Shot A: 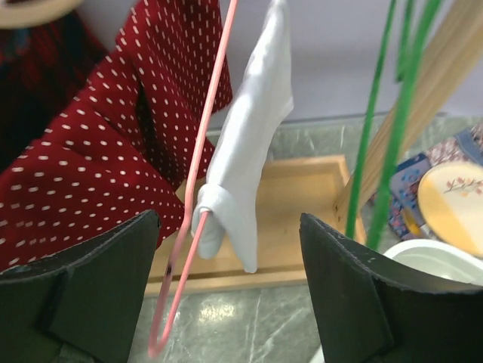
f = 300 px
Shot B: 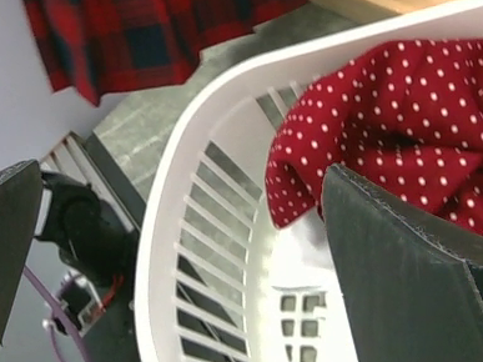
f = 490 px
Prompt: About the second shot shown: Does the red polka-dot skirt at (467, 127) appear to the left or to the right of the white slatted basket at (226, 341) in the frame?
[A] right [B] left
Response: [A]

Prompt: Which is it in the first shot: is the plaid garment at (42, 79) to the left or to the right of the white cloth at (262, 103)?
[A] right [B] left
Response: [B]

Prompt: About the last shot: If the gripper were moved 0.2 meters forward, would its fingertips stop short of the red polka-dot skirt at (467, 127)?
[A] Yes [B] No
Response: [B]

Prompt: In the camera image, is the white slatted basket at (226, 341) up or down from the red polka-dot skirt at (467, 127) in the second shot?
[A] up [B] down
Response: [B]

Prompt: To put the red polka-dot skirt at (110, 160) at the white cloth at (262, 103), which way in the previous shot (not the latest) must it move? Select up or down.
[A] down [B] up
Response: [B]

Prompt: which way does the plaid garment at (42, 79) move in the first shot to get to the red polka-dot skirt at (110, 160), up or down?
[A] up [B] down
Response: [B]

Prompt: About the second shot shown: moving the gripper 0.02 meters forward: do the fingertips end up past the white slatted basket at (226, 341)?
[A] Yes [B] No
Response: [B]

